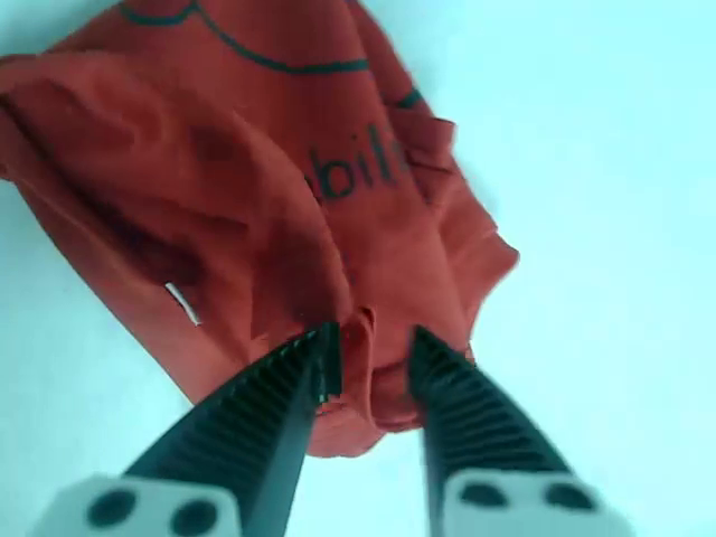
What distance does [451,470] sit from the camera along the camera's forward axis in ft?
0.271

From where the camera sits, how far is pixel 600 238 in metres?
0.204

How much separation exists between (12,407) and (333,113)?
153mm

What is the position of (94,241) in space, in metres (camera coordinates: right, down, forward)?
(-0.081, -0.008, 0.149)

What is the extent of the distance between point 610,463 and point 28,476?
23.8 cm

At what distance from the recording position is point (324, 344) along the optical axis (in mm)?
125

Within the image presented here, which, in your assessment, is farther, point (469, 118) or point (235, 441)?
point (469, 118)

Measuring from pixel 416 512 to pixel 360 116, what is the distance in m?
0.164

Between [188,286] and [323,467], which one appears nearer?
[188,286]

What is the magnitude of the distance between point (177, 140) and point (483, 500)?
0.122 m

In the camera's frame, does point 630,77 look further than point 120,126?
Yes

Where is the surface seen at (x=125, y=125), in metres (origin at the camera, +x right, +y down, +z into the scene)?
(-0.067, -0.039, 0.139)

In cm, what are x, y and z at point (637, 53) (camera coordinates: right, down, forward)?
(10.1, -8.2, 19.1)

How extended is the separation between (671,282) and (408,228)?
12.8cm

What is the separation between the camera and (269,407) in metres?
0.099

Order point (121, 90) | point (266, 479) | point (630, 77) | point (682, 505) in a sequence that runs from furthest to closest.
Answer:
point (682, 505), point (630, 77), point (121, 90), point (266, 479)

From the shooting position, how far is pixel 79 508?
0.069 meters

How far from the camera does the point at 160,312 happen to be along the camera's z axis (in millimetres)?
160

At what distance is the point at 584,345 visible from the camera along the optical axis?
21.3 cm

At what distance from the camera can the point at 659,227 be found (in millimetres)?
208

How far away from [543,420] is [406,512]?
0.231 ft

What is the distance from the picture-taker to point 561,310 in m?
0.208

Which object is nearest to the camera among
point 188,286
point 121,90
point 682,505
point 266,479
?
point 266,479
